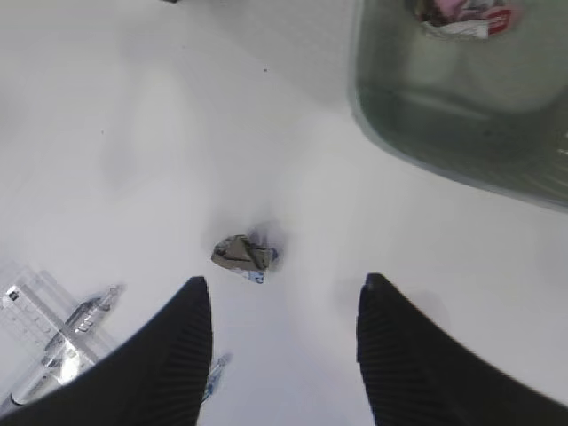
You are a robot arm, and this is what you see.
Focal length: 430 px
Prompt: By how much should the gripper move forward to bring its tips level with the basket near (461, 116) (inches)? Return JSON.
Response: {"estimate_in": 6}

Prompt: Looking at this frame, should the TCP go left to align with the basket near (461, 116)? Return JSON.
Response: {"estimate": false}

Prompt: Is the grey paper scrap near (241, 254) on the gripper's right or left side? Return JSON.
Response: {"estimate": "left"}

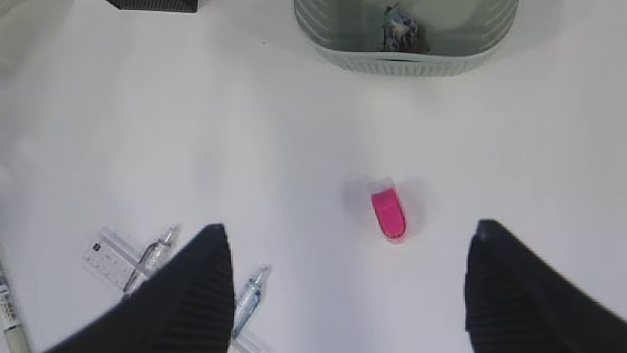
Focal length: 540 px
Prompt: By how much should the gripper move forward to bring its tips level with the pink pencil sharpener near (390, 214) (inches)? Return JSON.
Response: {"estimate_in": 9}

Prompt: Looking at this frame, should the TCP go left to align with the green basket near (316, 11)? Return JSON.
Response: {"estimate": true}

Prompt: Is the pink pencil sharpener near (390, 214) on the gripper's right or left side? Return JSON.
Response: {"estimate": "right"}

